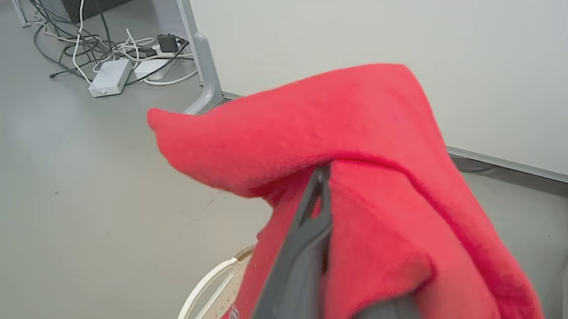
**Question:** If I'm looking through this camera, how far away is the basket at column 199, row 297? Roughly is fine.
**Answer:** roughly 18 inches

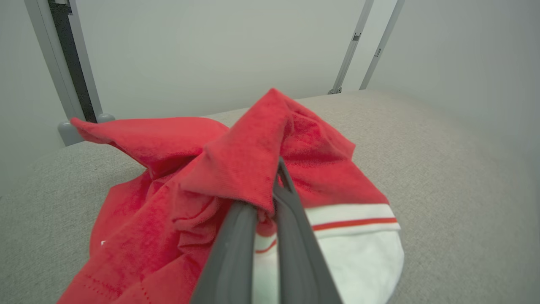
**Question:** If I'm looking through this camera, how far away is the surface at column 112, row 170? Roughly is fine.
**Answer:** roughly 9 inches

